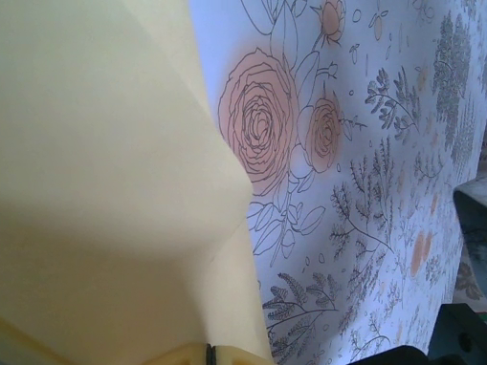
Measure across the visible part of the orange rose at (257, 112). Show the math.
Actual size ≈ 3.8 cm
Opposite edges: (255, 193), (259, 49)
Size in pixels = sqrt((259 - 255)^2 + (193 - 49)^2) = 144 px
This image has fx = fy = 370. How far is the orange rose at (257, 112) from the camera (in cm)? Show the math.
Distance from the camera = focal length * actual size / size in pixels = 370 * 3.8 / 144 = 9.8 cm
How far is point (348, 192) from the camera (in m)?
0.162
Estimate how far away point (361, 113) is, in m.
0.159
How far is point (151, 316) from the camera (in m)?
0.079
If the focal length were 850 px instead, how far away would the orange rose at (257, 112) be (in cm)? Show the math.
Distance from the camera = focal length * actual size / size in pixels = 850 * 3.8 / 144 = 22.4 cm
